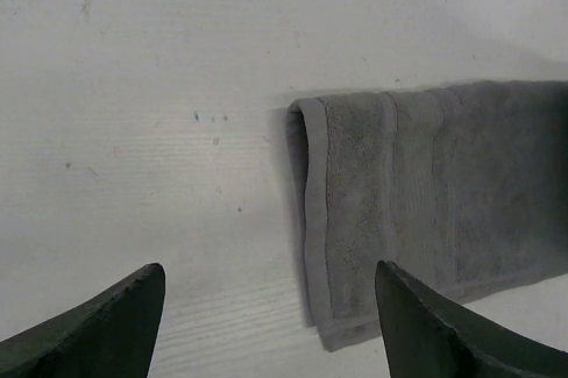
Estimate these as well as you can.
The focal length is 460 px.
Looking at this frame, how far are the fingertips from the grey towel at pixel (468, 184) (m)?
0.271 m
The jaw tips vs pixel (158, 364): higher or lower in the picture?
higher
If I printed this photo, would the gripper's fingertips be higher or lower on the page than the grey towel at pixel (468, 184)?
lower
